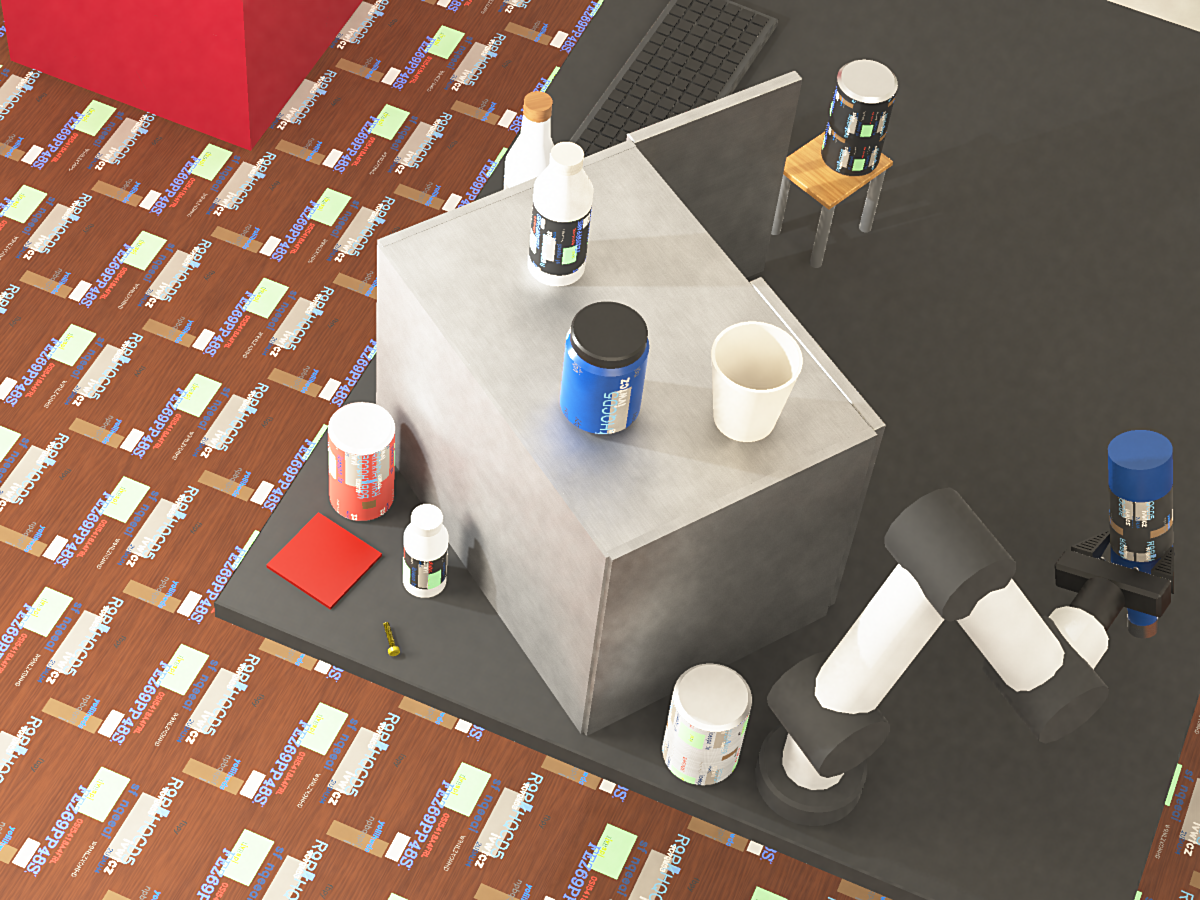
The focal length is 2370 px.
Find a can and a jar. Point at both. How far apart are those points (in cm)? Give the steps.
Can: pixel (706, 724), depth ≈ 219.0 cm
Jar: pixel (604, 367), depth ≈ 206.2 cm
Gap in the image plane ≈ 34.0 cm
Depth gap = 219.0 - 206.2 = 12.8 cm
Straight-line distance = sqrt(gap in the image plane^2 + depth gap^2) = sqrt(34.0^2 + 12.8^2) = 36.3 cm
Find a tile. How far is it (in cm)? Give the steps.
Pixel: (324, 560)
Edge pixels: (292, 539), (356, 581)
Size in pixels = sqrt((356 - 292)^2 + (581 - 539)^2) = 77 px
Physical size ≈ 8.2 cm
Distance = focal length * physical size / size in pixels = 2370 * 8.2 / 77 = 252.4 cm
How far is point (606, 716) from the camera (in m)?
2.29
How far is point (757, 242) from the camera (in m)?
2.63
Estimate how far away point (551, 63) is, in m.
3.87
